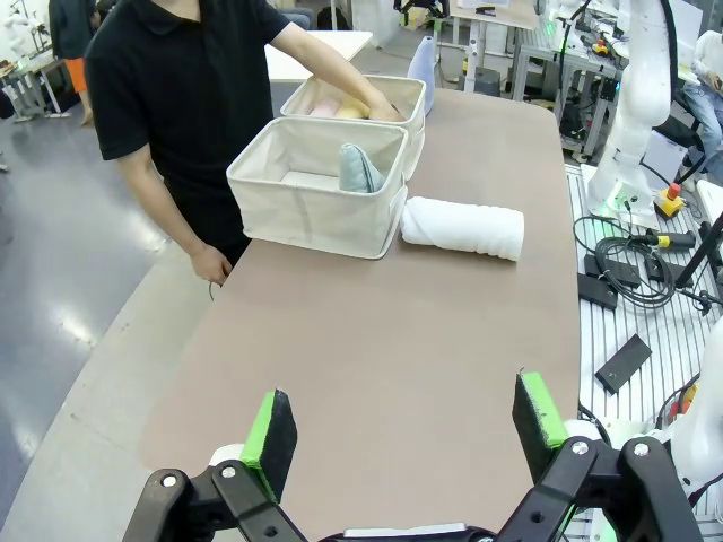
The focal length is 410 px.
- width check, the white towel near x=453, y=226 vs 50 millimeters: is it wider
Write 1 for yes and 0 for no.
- 1
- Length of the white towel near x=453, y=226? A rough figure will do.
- Around 21 centimeters
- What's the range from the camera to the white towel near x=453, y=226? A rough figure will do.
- Around 66 centimeters
